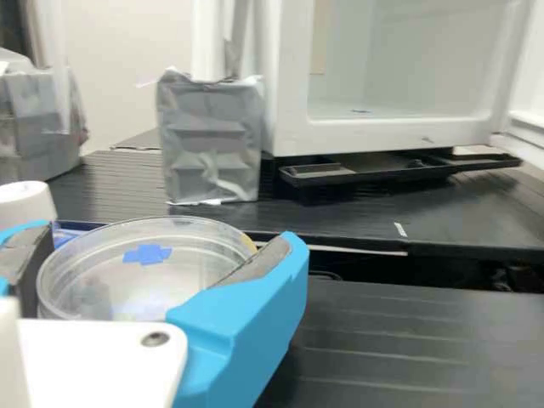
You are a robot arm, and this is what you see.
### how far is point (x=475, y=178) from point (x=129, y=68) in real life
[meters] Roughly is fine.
Roughly 1.02 meters.

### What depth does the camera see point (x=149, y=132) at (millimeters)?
Roughly 761 millimeters.

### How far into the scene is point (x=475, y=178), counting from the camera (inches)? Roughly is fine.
Roughly 19 inches.

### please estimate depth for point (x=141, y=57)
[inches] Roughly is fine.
Roughly 44 inches.

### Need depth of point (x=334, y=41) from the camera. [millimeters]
Roughly 677 millimeters.

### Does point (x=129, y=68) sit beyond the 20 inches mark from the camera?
Yes.

